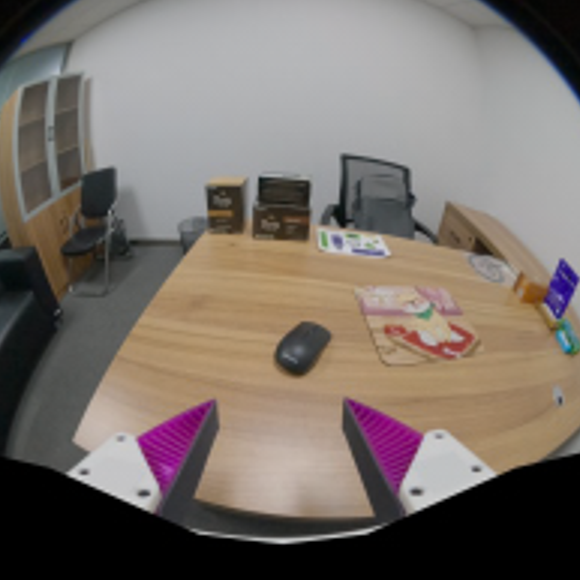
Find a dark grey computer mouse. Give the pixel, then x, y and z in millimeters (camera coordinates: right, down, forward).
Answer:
[305,347], at (22, 82, 375)

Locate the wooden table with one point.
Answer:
(217,317)

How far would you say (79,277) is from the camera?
66.02 inches

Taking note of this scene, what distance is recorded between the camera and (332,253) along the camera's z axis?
65.8 cm

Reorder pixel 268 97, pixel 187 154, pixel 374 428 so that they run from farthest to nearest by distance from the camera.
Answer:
pixel 187 154
pixel 268 97
pixel 374 428

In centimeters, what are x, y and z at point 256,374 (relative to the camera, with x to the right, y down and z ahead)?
(-4.8, 12.2, 36.8)

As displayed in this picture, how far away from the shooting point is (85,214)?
1532 millimetres

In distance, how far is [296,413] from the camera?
1.052ft

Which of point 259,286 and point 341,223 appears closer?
point 259,286

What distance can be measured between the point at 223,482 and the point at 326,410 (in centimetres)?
16.6

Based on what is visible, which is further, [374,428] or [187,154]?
[187,154]

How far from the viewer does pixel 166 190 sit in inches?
71.40

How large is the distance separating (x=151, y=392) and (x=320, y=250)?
19.83 inches

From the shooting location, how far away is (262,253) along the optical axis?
0.633 meters

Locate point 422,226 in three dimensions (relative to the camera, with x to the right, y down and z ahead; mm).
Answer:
(733, -358, 1301)

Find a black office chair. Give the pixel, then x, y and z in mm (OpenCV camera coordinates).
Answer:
(380, 190), at (474, -526, 1261)

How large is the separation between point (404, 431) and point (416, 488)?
0.048m

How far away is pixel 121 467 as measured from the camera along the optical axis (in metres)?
0.065

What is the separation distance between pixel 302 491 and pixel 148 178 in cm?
221.1

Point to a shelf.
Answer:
(46, 157)

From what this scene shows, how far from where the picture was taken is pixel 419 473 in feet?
0.223
